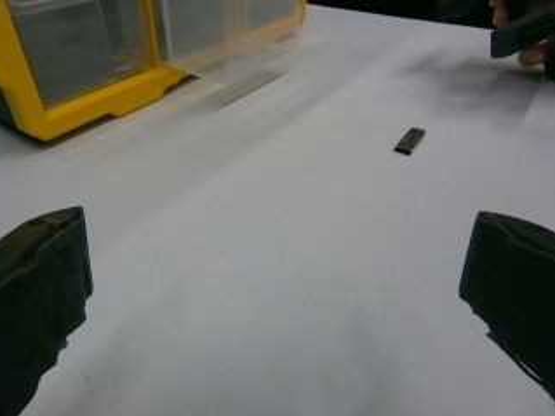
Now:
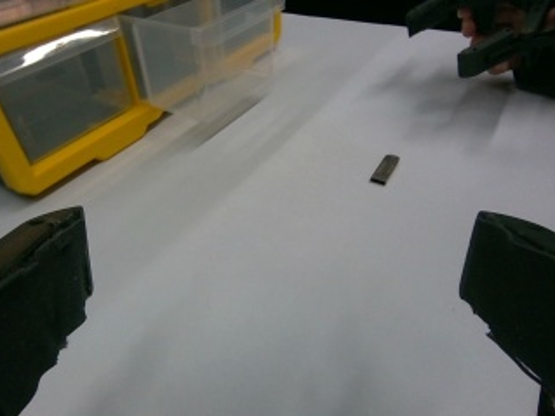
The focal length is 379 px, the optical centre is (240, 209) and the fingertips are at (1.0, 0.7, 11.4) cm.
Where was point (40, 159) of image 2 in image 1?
[55, 105]
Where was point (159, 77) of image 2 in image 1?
[181, 43]
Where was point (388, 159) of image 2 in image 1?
[413, 131]
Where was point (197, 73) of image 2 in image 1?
[223, 43]
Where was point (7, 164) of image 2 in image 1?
[21, 103]
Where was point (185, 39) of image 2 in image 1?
[210, 9]
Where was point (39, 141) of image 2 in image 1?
[54, 90]
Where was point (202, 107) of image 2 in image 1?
[225, 74]
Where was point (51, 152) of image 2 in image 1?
[66, 99]
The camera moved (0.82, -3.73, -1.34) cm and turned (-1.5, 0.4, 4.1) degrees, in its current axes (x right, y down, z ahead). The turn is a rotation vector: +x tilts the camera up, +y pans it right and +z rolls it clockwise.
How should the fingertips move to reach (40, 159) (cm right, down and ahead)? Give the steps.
Same point in image 1: (55, 105)
Lens distortion: small
Corrected for the turn = (55, 105) rotated by (1.5, -0.4, -4.1) degrees = (43, 108)
Parallax in y = 108 − 159 = -51 px
Pixels from centre = 108 − 209 = -101 px
Depth = (focal length × move down − pixels from centre × move ahead) ÷ parallax = (379 × (-3.73) − (-101) × (-1.34)) ÷ (-51) = (-1413.67 − 135.34) ÷ (-51) = -1549.01 ÷ (-51) = 30.4 cm
Right of the camera = (x − centre x) × depth ÷ focal length = (40 − 240) × 30.4 ÷ 379 = -16.0 cm
Down from the camera = (y − centre y) × depth ÷ focal length = (159 − 209) × 30.4 ÷ 379 = -4.0 cm
From the fingertips = (right, down, depth) − fingertips = (-16.0, -4.0, 30.4) − (1.0, 0.7, 11.4) = (-17.0, -4.7, 19.0) cm
Would closing now pinch that exact spot? no
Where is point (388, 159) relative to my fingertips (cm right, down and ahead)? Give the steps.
Same point in image 1: (413, 131)
Lens distortion: small
Corrected for the turn = (413, 131) rotated by (1.5, -0.4, -4.1) degrees = (404, 109)
Parallax in y = 109 − 159 = -50 px
Pixels from centre = 109 − 209 = -100 px
Depth = (focal length × move down − pixels from centre × move ahead) ÷ parallax = (379 × (-3.73) − (-100) × (-1.34)) ÷ (-50) = (-1413.67 − 134) ÷ (-50) = -1547.67 ÷ (-50) = 31.0 cm
Right of the camera = (x − centre x) × depth ÷ focal length = (388 − 240) × 31.0 ÷ 379 = 12.1 cm
Down from the camera = (y − centre y) × depth ÷ focal length = (159 − 209) × 31.0 ÷ 379 = -4.1 cm
From the fingertips = (right, down, depth) − fingertips = (12.1, -4.1, 31.0) − (1.0, 0.7, 11.4) = (11.1, -4.8, 19.6) cm
Would closing now pinch that exact spot? no
